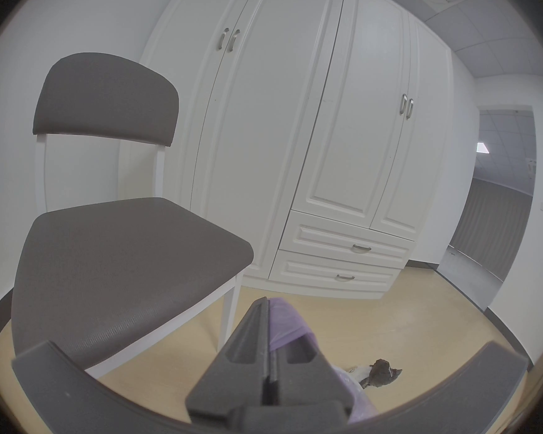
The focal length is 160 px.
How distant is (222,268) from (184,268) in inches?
2.19

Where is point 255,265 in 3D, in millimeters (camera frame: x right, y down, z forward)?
(-75, 227, 729)

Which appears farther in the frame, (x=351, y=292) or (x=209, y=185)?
(x=351, y=292)

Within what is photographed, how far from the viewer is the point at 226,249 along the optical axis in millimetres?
276

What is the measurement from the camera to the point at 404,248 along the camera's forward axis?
74.3cm

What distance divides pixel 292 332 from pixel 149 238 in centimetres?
26.8

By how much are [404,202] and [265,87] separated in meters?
0.806

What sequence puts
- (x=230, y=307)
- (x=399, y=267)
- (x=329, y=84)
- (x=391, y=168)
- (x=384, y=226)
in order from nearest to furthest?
(x=230, y=307), (x=329, y=84), (x=391, y=168), (x=384, y=226), (x=399, y=267)

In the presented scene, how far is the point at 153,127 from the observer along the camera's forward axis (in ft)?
1.120

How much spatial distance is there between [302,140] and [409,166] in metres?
0.546

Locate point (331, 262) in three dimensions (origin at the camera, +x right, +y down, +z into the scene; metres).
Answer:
(0.289, 0.218, 0.741)

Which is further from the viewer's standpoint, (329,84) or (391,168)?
(391,168)

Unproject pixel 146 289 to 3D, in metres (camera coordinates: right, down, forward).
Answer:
(-0.139, 0.082, 0.142)

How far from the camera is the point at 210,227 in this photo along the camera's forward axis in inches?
13.13

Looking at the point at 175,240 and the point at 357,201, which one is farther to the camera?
the point at 357,201

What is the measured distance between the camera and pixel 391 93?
49.3 centimetres

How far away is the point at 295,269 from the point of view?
74.4 cm

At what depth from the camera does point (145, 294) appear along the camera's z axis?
5.34 inches

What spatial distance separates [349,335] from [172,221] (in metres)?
0.836

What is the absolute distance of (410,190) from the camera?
0.644 meters

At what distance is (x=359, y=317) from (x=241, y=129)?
1048 millimetres

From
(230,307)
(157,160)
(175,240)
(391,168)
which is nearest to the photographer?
(175,240)

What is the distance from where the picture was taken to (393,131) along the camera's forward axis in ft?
1.810
